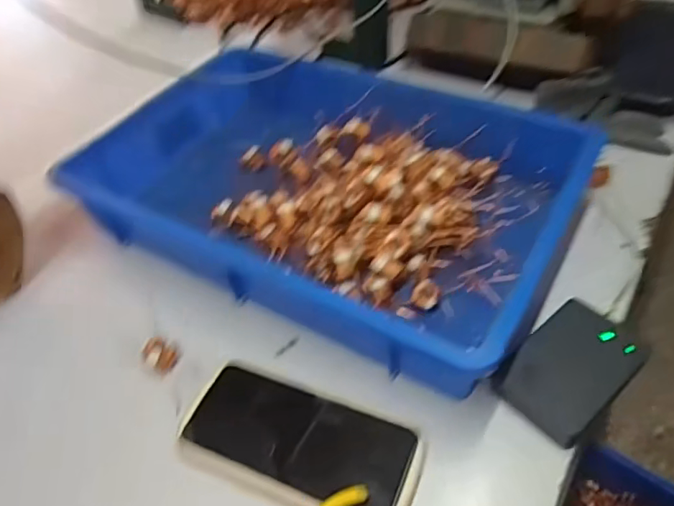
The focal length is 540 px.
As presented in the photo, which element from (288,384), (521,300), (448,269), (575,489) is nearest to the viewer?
(521,300)

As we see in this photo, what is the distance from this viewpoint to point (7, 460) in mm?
386

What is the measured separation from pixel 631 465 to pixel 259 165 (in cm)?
83.3

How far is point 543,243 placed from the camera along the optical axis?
39.8 centimetres

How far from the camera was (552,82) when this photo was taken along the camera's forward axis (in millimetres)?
596

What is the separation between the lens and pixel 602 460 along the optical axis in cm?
97.3

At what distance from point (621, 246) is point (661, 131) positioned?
0.181 m

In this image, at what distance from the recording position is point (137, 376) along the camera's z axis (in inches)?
16.95

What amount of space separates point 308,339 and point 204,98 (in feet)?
1.027

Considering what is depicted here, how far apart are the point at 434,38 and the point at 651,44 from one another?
0.281 metres

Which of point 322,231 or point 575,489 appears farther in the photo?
point 575,489

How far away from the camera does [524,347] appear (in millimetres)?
401

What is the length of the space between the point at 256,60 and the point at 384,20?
0.211 m

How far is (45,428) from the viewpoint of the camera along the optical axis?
40.4cm

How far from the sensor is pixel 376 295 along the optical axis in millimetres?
451

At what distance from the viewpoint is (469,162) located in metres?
0.539

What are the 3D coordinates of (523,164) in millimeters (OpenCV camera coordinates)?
(180, -85, 523)

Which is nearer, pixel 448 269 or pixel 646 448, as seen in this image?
pixel 448 269

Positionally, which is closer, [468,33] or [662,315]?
[468,33]

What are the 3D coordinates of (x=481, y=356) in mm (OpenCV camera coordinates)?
(92, 66, 345)

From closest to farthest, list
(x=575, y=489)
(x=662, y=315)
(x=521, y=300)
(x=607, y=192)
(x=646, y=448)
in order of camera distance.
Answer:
(x=521, y=300), (x=607, y=192), (x=575, y=489), (x=646, y=448), (x=662, y=315)

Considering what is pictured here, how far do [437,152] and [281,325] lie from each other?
0.791 ft

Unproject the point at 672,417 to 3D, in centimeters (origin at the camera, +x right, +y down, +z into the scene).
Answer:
(67.7, 33.2, 109.4)
